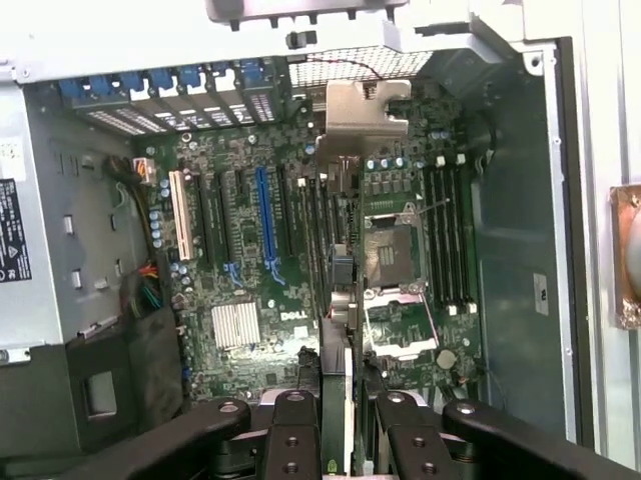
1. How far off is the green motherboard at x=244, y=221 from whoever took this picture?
Around 39.2 centimetres.
